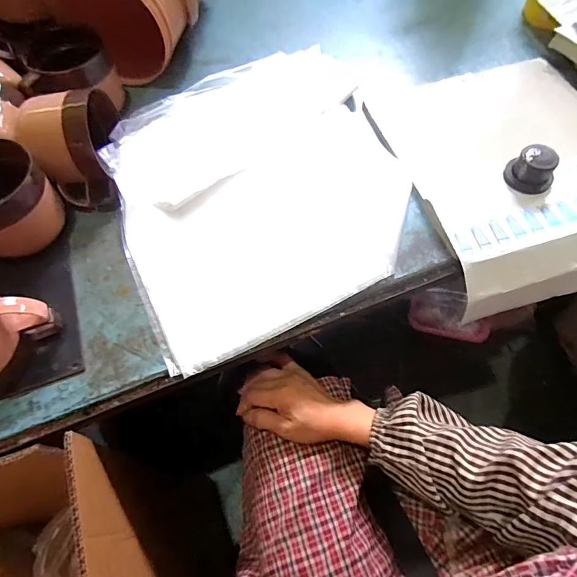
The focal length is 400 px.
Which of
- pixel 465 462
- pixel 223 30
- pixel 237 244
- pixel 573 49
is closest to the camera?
pixel 465 462

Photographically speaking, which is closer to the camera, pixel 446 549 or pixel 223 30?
pixel 446 549

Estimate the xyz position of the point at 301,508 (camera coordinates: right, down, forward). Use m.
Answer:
(0.013, 0.235, 0.424)

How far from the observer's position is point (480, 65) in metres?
0.612

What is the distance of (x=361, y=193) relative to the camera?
0.521 metres

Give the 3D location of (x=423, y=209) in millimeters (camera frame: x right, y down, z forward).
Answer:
(169, -99, 499)

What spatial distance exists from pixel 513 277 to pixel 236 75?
1.541 feet

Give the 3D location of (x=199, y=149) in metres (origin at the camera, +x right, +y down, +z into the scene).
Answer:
(-0.122, -0.191, 0.544)

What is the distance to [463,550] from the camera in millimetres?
394

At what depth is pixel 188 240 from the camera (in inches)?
19.77

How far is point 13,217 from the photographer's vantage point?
42.8 centimetres

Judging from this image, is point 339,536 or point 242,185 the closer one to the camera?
point 339,536

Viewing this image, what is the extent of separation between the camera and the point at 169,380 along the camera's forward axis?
1.364 feet

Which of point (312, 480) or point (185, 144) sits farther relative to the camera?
point (185, 144)

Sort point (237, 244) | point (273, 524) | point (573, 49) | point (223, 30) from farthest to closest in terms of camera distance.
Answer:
point (223, 30) → point (573, 49) → point (237, 244) → point (273, 524)

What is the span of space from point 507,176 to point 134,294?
47.6 centimetres

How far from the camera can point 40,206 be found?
44.9 centimetres

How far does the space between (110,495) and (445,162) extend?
544mm

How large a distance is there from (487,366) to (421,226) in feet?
2.330

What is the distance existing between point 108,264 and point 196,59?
1.247ft

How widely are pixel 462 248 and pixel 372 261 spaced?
0.348 feet

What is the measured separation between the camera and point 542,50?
622mm

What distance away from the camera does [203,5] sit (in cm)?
69.7
